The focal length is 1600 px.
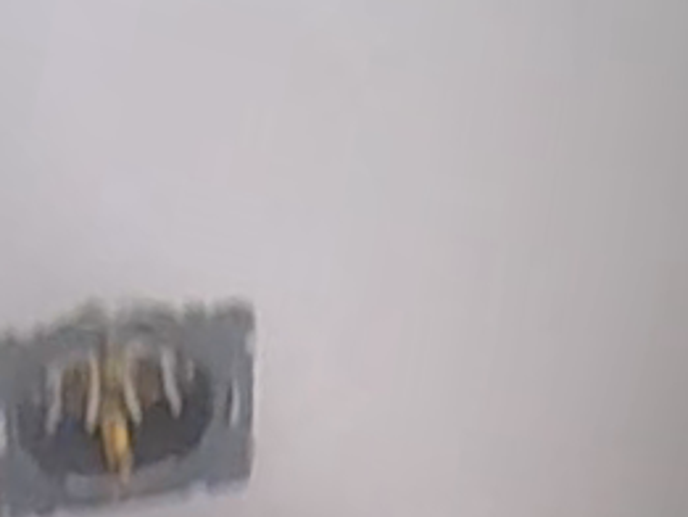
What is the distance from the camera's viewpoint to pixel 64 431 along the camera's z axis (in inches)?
17.50

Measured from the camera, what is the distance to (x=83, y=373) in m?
0.437

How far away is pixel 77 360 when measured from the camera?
435 millimetres

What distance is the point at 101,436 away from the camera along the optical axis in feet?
1.474

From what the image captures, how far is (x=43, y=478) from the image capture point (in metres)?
0.438

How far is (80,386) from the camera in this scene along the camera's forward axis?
0.439 meters

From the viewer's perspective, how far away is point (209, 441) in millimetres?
441

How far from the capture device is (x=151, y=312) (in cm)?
40.6

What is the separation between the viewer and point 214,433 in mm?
440
